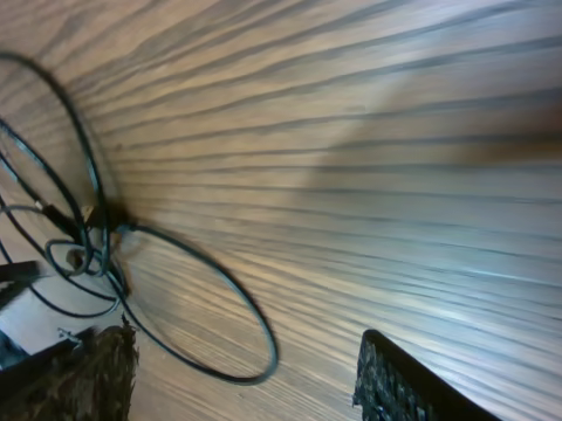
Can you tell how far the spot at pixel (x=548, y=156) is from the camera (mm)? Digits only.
98
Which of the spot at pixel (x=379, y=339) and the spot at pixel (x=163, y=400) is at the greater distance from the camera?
spot at pixel (x=163, y=400)
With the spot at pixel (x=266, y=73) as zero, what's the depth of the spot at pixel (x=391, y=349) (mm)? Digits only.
-48
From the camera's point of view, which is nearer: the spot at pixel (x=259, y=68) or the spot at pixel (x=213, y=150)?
spot at pixel (x=259, y=68)
